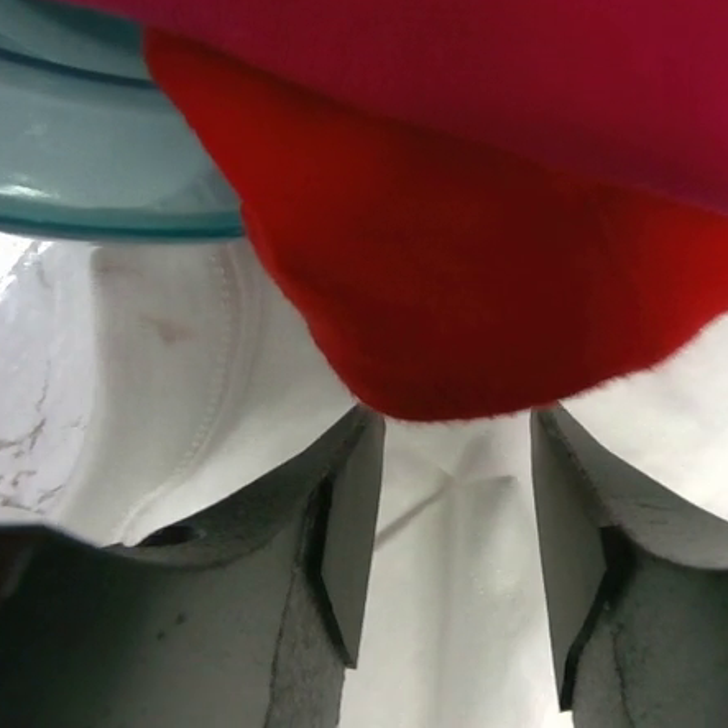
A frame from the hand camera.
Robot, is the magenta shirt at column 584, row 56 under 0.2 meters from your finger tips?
yep
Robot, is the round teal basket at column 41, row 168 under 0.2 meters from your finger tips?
yep
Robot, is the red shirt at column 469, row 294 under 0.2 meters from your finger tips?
yep
